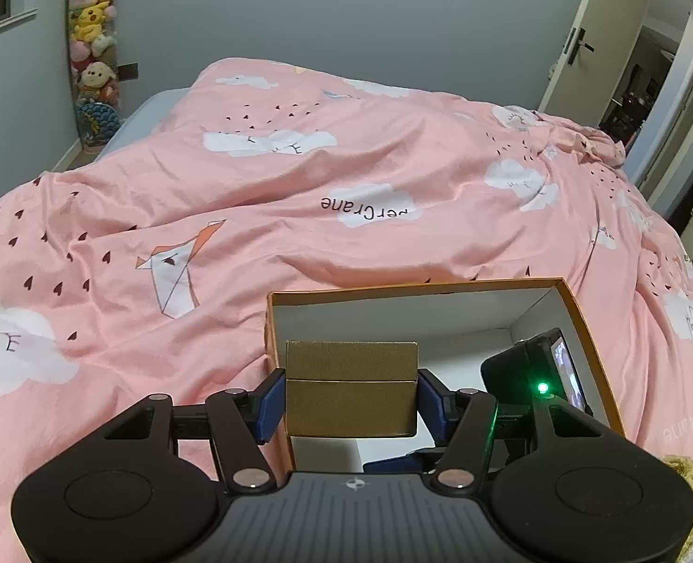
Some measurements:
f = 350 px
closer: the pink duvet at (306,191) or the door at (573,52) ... the pink duvet
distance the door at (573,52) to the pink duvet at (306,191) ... 195 centimetres
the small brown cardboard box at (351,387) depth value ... 14 centimetres
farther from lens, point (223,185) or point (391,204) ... point (391,204)
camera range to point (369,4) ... 135 centimetres
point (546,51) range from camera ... 146 centimetres
